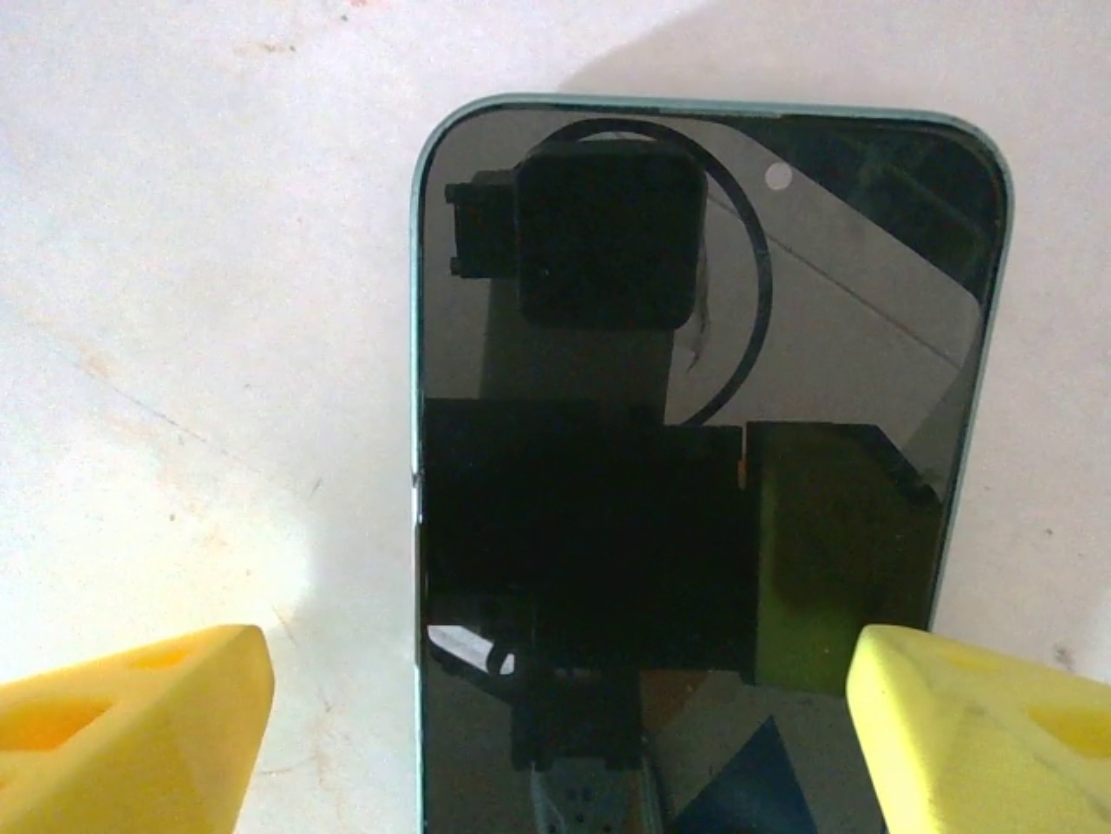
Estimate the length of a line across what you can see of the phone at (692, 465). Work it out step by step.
True size ≈ 7.5 cm
Edges: (414, 465), (959, 465)
Size in pixels = 959 − 414 = 545 px
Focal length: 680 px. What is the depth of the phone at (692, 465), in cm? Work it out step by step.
Depth = focal length × true size ÷ size in pixels = 680 × 7.5 ÷ 545 = 9.4 cm
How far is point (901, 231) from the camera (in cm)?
8.7
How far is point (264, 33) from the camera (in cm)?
8.8
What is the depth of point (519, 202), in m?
0.087
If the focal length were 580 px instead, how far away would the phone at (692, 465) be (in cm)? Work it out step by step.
Depth = focal length × true size ÷ size in pixels = 580 × 7.5 ÷ 545 = 8.0 cm
